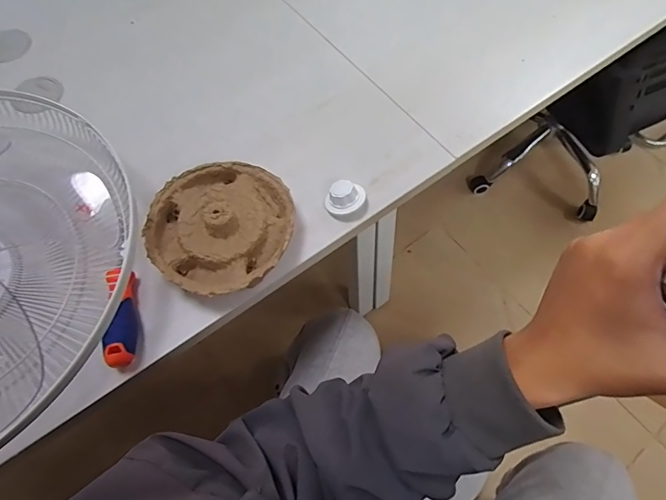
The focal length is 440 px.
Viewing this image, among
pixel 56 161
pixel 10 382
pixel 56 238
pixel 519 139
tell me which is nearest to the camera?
pixel 10 382

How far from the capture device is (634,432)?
3.721ft

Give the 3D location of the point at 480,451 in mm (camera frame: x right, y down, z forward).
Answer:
(98, 134, 290)

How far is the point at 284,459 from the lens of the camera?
0.34 metres

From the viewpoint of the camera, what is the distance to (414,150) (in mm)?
590

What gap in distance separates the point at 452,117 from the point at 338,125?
16.7 centimetres

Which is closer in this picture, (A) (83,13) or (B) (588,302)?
(B) (588,302)

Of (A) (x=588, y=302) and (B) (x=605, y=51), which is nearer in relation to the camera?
(A) (x=588, y=302)

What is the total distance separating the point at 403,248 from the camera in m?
1.35

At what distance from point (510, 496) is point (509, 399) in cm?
47.6

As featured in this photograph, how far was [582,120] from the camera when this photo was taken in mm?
1376

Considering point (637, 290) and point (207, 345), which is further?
point (207, 345)

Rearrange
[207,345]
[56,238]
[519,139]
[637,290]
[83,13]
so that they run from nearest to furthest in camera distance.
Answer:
[637,290]
[56,238]
[83,13]
[207,345]
[519,139]

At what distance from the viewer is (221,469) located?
0.33 meters

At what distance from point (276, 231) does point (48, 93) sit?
47.3 cm

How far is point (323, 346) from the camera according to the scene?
2.240 feet

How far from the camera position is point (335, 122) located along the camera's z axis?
58.9cm

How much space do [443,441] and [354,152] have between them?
393mm

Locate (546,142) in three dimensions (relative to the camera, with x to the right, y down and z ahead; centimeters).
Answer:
(69.9, -35.1, 142.6)

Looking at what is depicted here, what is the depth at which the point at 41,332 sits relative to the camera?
0.45 metres

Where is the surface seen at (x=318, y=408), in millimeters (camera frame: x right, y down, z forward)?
(-12, 133, 366)

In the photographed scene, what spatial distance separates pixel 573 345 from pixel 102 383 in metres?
0.42

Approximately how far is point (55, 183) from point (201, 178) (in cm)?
23.7
